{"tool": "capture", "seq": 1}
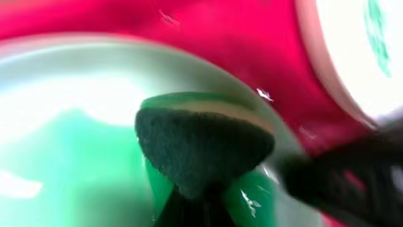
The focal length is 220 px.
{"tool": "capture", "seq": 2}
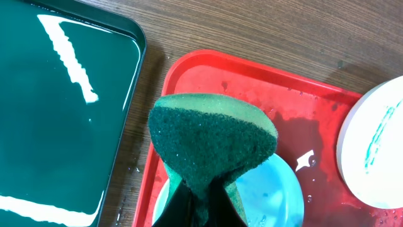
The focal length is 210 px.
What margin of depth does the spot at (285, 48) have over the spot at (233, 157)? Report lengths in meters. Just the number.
0.181

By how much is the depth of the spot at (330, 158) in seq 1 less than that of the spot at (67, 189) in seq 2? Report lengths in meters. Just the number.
0.132

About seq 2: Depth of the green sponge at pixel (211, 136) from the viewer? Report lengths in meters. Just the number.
0.077

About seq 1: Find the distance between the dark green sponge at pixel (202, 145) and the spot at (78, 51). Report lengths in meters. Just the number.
0.056

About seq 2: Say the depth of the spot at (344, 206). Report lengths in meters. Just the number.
0.290

